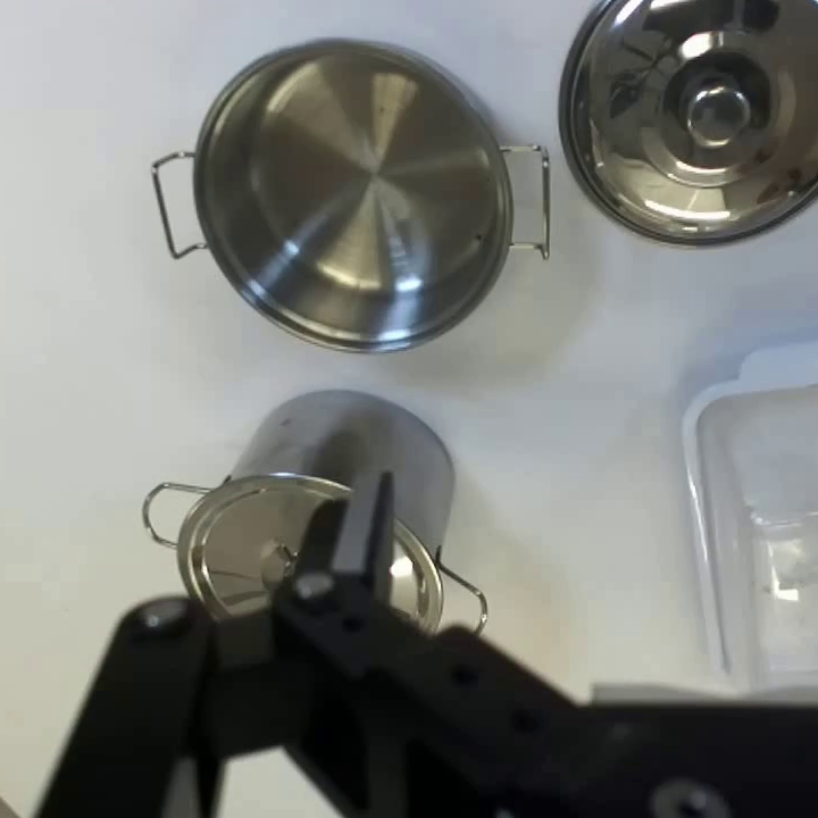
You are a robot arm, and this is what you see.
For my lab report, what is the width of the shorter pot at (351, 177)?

Approx. 10.3cm.

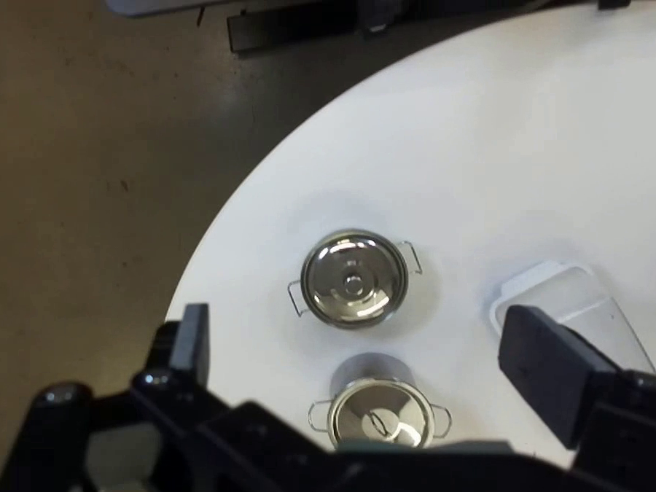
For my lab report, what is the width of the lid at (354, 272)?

Approx. 9.4cm.

